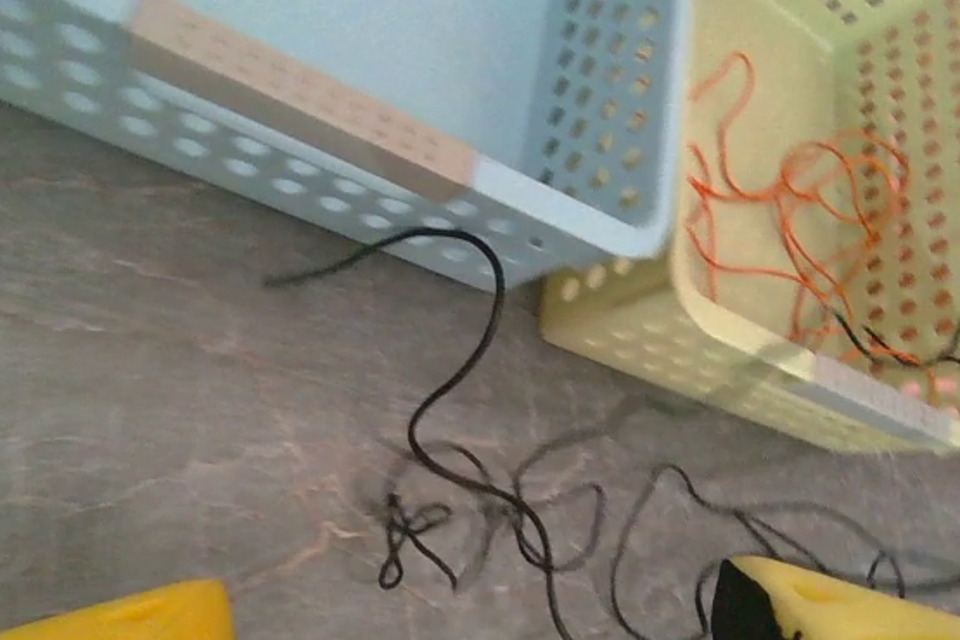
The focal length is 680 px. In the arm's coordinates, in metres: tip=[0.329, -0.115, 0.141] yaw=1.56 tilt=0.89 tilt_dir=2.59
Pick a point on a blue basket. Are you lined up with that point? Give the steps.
Blue basket: pixel (495, 70)
Where the gripper would land, going straight down: (245, 566)
Gap right in the picture ≈ 0.086 m
Gap up in the picture ≈ 0.197 m
Picture right, in the arm's axes = (cos(yaw), sin(yaw)) = (cos(1.56), sin(1.56)) = (0.011, 1.000)
Picture up, in the arm's axes = (-sin(yaw), cos(yaw)) = (-1.000, 0.011)
Move = gap right × picture right + gap up × picture up = 0.086 × (0.011, 1.000) + 0.197 × (-1.000, 0.011) = (-0.196, 0.088) m
Target = tip + move = (0.329, -0.115) + (-0.196, 0.088) = (0.133, -0.027) m
Distance to move = √((-0.196)² + 0.088²) = 0.215 m
Lined up (within 0.02 m)? 0.215 ≥ 0.02, so no
